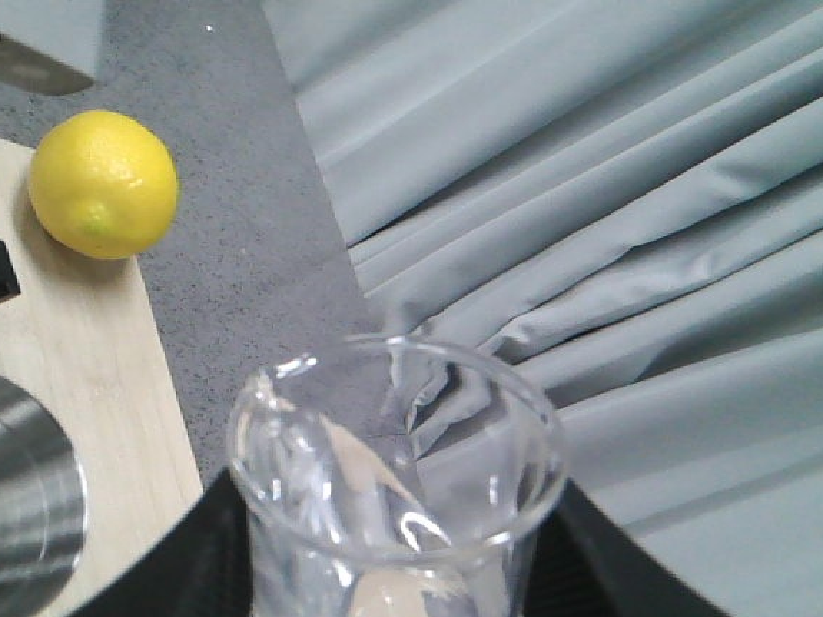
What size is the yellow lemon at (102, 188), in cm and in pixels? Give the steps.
Real size ≈ 6.8 cm
Opposite edges: (72, 250), (136, 122)
Size in the image = √((136 - 72)² + (250 - 122)²) = 143 px
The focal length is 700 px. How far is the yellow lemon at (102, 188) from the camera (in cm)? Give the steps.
Distance from the camera = focal length · real size / size in the image = 700 · 6.8 / 143 = 33.3 cm
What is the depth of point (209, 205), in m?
0.523
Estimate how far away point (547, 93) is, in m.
0.655
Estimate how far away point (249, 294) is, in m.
0.522
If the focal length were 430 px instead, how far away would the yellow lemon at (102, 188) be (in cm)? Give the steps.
Distance from the camera = focal length · real size / size in the image = 430 · 6.8 / 143 = 20.4 cm
